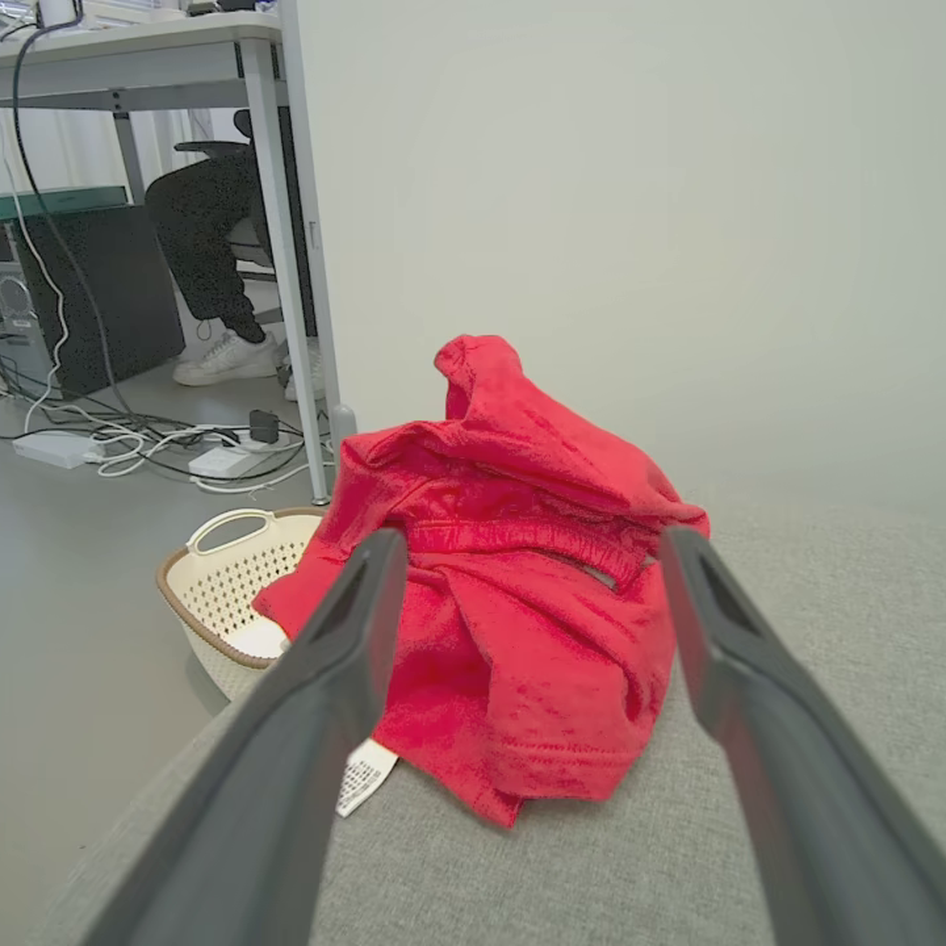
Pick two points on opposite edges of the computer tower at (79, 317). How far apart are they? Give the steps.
True span ≈ 46.5 cm
Opposite edges: (53, 217), (99, 390)
Span in pixels = √((99 - 53)² + (390 - 217)²) = 179 px
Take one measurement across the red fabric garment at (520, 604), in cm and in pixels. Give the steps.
True span ≈ 19.5 cm
Opposite edges: (337, 457), (658, 715)
Span in pixels = √((658 - 337)² + (715 - 457)²) = 412 px
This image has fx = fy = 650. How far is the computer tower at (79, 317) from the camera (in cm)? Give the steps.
Depth = focal length × true span / span in pixels = 650 × 46.5 / 179 = 168.9 cm
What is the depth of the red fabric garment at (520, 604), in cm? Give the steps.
Depth = focal length × true span / span in pixels = 650 × 19.5 / 412 = 30.8 cm
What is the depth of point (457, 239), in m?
0.846
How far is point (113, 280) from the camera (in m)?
1.823
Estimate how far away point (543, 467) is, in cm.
28.6
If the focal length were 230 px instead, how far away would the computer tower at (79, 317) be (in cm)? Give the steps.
Depth = focal length × true span / span in pixels = 230 × 46.5 / 179 = 59.7 cm
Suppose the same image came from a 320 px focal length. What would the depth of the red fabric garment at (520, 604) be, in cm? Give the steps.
Depth = focal length × true span / span in pixels = 320 × 19.5 / 412 = 15.1 cm
